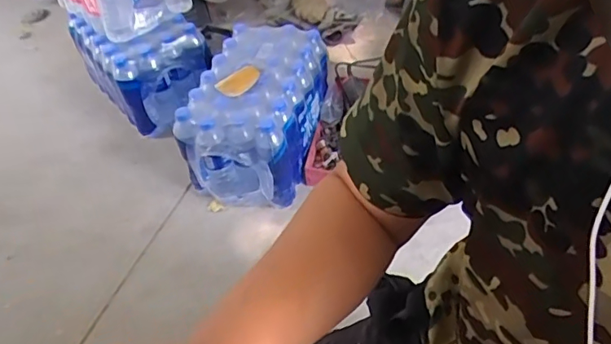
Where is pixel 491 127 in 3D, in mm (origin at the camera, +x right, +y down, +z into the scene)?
(100, -24, 274)

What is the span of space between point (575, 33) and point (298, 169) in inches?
37.01

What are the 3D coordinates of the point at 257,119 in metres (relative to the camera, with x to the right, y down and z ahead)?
(-0.100, -0.109, 1.057)

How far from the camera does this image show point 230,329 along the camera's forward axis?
0.284 meters

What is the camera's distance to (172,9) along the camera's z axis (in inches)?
51.26

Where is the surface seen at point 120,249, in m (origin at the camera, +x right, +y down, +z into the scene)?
(-0.402, 0.168, 1.112)

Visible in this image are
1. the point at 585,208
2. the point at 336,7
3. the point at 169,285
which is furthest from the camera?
the point at 336,7

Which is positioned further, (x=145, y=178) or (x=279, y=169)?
(x=145, y=178)

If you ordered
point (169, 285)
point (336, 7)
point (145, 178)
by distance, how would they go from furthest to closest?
point (336, 7)
point (145, 178)
point (169, 285)

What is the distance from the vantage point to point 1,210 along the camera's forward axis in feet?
3.738

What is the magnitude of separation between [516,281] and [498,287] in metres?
0.020

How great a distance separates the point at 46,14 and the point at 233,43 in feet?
3.112

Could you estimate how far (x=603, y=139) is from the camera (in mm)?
219

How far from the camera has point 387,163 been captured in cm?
37.6

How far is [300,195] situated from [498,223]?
2.829 ft

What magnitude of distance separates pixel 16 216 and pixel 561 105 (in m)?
1.172

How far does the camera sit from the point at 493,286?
318 millimetres

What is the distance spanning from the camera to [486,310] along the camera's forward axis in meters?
0.332

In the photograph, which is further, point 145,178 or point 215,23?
point 215,23

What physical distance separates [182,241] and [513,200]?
2.977ft

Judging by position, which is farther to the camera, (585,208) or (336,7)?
(336,7)

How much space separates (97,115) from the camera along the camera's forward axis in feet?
4.661

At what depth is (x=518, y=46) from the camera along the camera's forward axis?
0.246 meters
